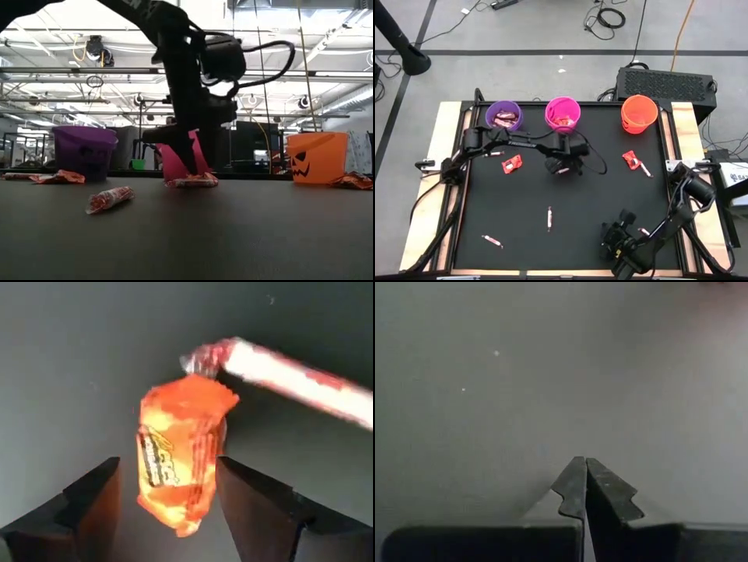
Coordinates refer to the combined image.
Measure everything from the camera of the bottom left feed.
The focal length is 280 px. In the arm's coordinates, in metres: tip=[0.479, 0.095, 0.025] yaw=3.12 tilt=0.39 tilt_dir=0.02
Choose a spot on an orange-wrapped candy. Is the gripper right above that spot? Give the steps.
Orange-wrapped candy: at (177, 460)
Where the gripper would land: (175, 468)
Error right in the image ≈ 0.001 m
Error up in the image ≈ 0.003 m
Image right, in the arm's axes = (cos(yaw), sin(yaw)) = (cos(3.12), sin(3.12)) = (-1.000, 0.022)
Image up, in the arm's axes = (-sin(yaw), cos(yaw)) = (-0.022, -1.000)
Move = error right × image right + error up × image up = 0.001 × (-1.000, 0.022) + 0.003 × (-0.022, -1.000) = (-0.001, -0.003) m
Goal = tip + move = (0.479, 0.095) + (-0.001, -0.003) = (0.478, 0.092) m
Length of the move = √((-0.001)² + (-0.003)²) = 0.003 m
Lined up (within 0.02 m)? 0.003 < 0.02, so yes
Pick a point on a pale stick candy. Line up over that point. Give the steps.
Pale stick candy: at (308, 387)
Where the gripper would land: (175, 468)
Error right in the image ≈ 0.042 m
Error up in the image ≈ 0.034 m
Image right, in the arm's axes = (cos(yaw), sin(yaw)) = (cos(3.12), sin(3.12)) = (-1.000, 0.022)
Image up, in the arm's axes = (-sin(yaw), cos(yaw)) = (-0.022, -1.000)
Move = error right × image right + error up × image up = 0.042 × (-1.000, 0.022) + 0.034 × (-0.022, -1.000) = (-0.043, -0.033) m
Goal = tip + move = (0.479, 0.095) + (-0.043, -0.033) = (0.436, 0.062) m
Length of the move = √((-0.043)² + (-0.033)²) = 0.054 m
Lined up before moving (within 0.02 m)? 0.054 ≥ 0.02, so no
